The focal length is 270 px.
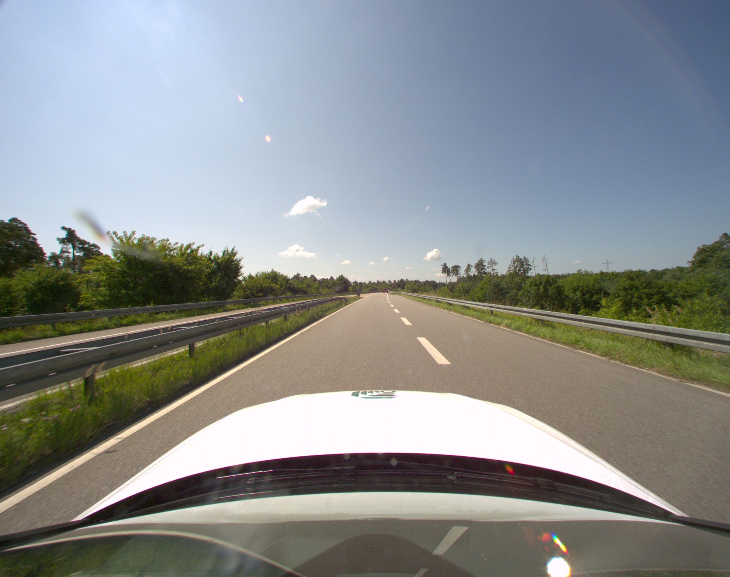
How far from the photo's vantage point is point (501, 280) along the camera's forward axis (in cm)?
6880

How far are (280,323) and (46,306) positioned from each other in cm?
3911

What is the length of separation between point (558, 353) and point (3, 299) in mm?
45511

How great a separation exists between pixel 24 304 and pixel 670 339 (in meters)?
51.0

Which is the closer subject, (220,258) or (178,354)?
(178,354)

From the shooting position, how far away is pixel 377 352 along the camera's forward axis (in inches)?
253

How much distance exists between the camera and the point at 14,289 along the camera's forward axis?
2842 cm

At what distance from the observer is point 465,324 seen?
1142 cm

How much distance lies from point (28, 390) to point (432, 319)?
41.2ft

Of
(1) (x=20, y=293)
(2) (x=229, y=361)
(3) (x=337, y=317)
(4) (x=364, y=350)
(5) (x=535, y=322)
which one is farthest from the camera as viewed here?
(1) (x=20, y=293)

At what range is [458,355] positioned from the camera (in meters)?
6.20

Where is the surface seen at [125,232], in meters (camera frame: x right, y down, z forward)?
(-15.61, -3.41, 17.42)

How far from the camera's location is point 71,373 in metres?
3.08

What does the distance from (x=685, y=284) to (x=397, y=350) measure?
193 ft

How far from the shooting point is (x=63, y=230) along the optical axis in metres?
62.0

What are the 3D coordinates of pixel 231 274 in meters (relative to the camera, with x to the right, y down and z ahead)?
(-12.82, -1.16, 25.22)

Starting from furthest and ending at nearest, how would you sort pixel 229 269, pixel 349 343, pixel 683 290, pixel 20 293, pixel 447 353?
pixel 683 290 > pixel 20 293 > pixel 229 269 > pixel 349 343 > pixel 447 353

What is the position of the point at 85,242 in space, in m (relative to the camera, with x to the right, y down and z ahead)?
(-67.02, -10.40, 64.33)

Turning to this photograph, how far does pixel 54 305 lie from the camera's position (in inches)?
1251

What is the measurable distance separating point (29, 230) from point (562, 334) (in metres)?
89.9

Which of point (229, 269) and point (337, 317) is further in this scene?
point (229, 269)

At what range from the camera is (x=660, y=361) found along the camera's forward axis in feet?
16.5

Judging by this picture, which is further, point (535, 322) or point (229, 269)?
point (229, 269)
